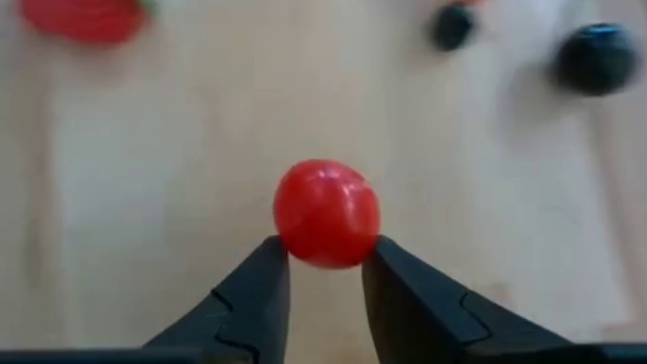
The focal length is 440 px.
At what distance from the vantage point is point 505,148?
0.157 m

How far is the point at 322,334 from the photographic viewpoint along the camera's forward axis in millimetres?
131

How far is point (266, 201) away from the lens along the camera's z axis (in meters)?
0.133

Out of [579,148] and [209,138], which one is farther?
[579,148]

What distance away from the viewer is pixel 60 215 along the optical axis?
11.8 cm

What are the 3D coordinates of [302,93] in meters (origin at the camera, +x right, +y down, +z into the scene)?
(-0.007, -0.028, 0.142)

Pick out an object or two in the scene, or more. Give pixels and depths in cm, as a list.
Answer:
- small round red fruit [327,215]: 9.3 cm

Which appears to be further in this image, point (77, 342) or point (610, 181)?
point (610, 181)

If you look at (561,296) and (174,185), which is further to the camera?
(561,296)

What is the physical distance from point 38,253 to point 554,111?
0.571ft

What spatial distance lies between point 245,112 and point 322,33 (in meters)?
0.038

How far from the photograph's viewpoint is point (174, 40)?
13.4cm

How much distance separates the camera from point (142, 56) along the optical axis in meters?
0.131

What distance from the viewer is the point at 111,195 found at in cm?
12.2

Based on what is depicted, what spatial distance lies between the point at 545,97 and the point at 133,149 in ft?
0.467

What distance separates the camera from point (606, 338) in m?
0.154

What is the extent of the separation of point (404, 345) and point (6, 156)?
11.5 centimetres

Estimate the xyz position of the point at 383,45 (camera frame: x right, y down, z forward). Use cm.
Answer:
(2.0, -4.6, 15.2)
